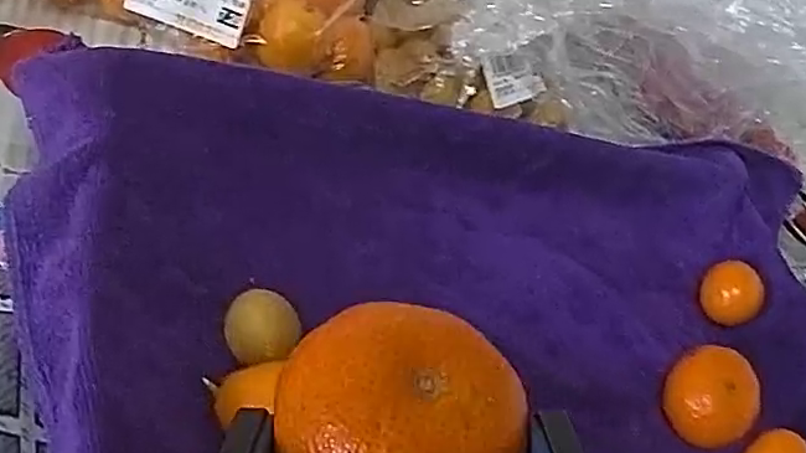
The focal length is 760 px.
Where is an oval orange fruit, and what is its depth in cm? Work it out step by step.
Position in the image: (402, 418)
Edge pixels: (275, 428), (526, 428)
Size in the image = 526 - 275 = 251 px
Physical size ≈ 3.7 cm
Distance from the camera = focal length * physical size / size in the image = 760 * 3.7 / 251 = 11.2 cm
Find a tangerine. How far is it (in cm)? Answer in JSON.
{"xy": [712, 385], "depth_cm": 27.8}
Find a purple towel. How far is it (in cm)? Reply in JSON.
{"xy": [181, 184], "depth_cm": 24.7}
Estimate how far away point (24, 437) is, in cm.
18.6
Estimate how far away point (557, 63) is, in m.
0.356
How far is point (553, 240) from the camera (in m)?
0.340
